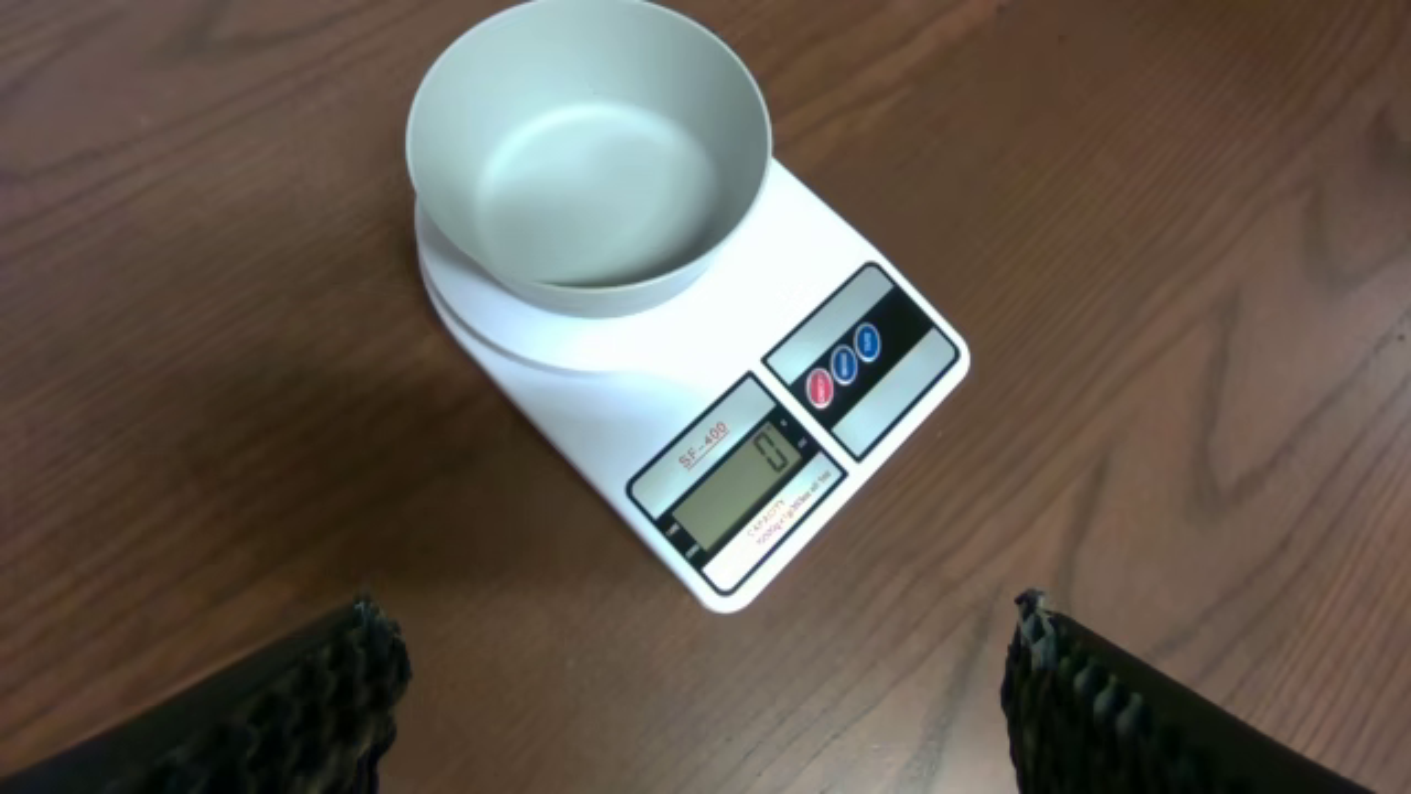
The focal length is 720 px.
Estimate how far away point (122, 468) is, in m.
0.269
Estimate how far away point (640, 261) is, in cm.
27.0
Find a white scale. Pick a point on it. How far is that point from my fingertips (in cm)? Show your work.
Where the fingertips would meet: at (703, 651), depth ≈ 9.5 cm
White scale: at (728, 404), depth ≈ 27.5 cm
Ahead = object depth − fingertip depth = 27.5 − 9.5 = 18.0 cm
Right of the fingertips ≈ 0.8 cm
Down from the fingertips ≈ -3.1 cm
Distance = √(ahead² + right² + down²) = √(18.0² + 0.8² + (-3.1)²) = 18.3 cm
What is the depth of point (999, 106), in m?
0.361
